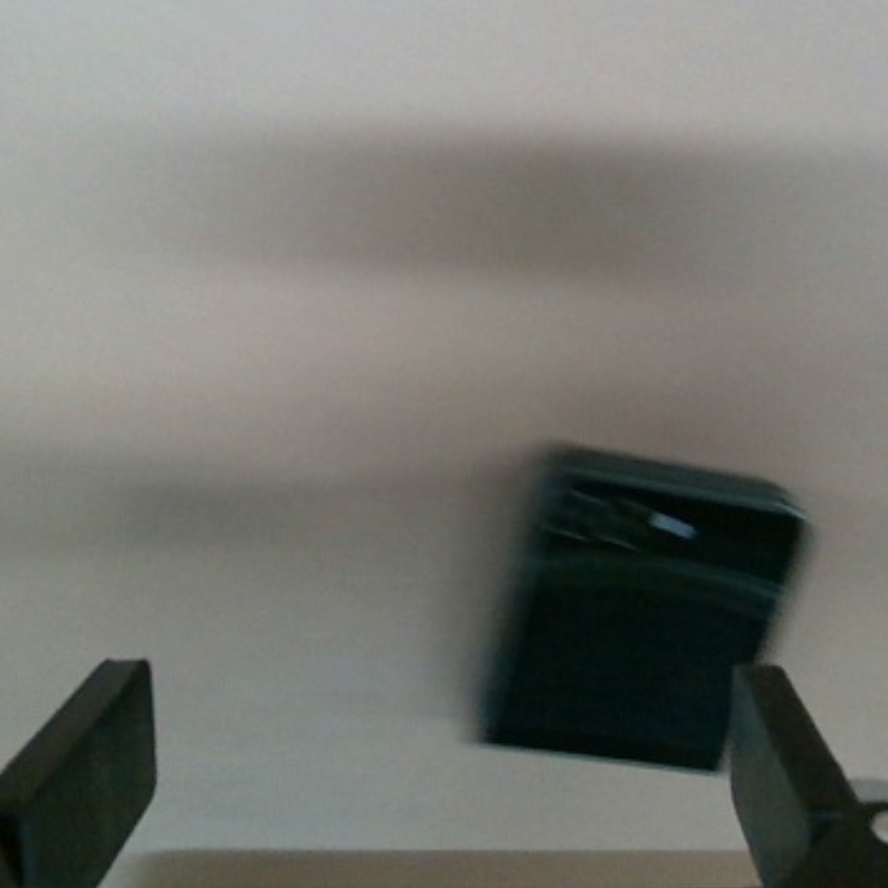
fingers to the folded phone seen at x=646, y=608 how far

9.3 cm

